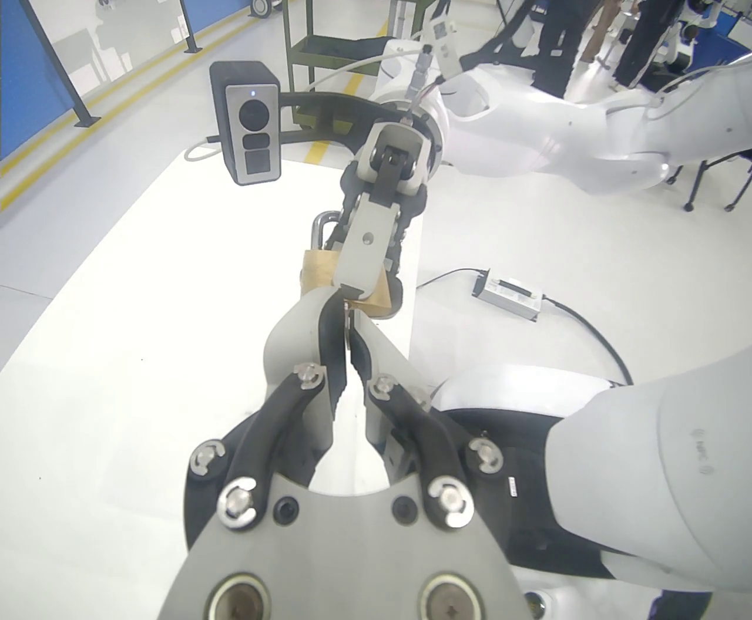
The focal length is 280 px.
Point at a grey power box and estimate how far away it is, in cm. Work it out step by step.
Position in the image: (507, 293)
Opposite edges: (476, 280), (540, 308)
Span in pixels = √((540 - 476)² + (308 - 280)²) = 70 px
Physical span ≈ 28.1 cm
Distance from the camera = focal length · physical span / span in pixels = 280 · 28.1 / 70 = 112.4 cm
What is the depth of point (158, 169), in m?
1.589
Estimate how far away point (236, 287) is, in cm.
47.1
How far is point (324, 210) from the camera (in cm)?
58.4
